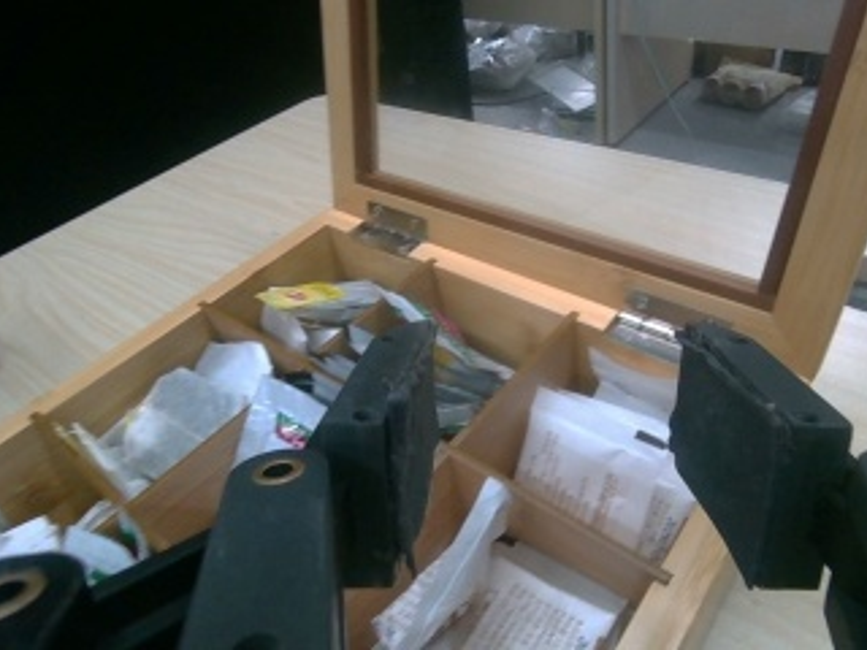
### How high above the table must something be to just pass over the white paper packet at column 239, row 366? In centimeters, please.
7.5

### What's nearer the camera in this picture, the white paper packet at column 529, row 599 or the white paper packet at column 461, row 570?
white paper packet at column 461, row 570

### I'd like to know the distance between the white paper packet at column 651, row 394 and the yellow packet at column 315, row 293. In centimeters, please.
14.7

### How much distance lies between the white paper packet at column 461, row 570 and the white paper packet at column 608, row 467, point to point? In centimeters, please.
6.3

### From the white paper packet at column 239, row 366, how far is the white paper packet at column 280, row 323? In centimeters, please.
3.4

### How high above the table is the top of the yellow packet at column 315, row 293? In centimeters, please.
7.3

